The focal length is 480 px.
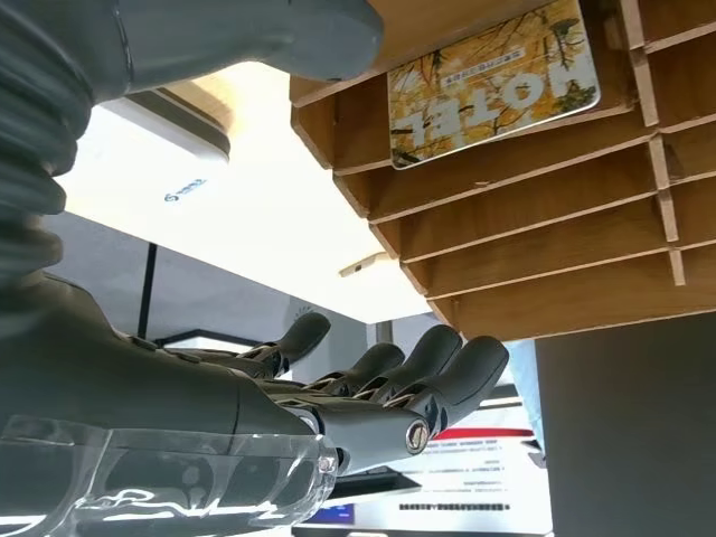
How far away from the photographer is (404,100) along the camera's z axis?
13.8 centimetres

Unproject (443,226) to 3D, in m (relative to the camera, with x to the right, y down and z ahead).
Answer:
(0.036, -0.017, 0.199)

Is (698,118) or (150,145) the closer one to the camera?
(698,118)

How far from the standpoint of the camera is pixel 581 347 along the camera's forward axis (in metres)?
0.244

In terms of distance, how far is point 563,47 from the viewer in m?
0.117

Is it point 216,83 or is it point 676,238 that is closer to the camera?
point 676,238

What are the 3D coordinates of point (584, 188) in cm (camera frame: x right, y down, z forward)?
(8.4, -2.9, 17.2)

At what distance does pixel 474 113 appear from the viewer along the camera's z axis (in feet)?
0.407

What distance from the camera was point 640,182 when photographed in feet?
0.532

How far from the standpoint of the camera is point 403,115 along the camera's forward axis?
0.449 feet

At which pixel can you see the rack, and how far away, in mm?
[697, 256], 186 mm

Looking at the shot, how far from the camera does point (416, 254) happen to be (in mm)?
202

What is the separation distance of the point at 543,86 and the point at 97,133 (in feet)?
0.747

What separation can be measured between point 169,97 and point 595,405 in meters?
0.274

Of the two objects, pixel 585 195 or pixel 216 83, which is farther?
pixel 216 83

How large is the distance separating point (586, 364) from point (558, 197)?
0.353 ft

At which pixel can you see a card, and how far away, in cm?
(492, 82), 12.4 cm

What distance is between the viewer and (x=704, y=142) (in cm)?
15.2

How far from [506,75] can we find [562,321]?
0.123 metres
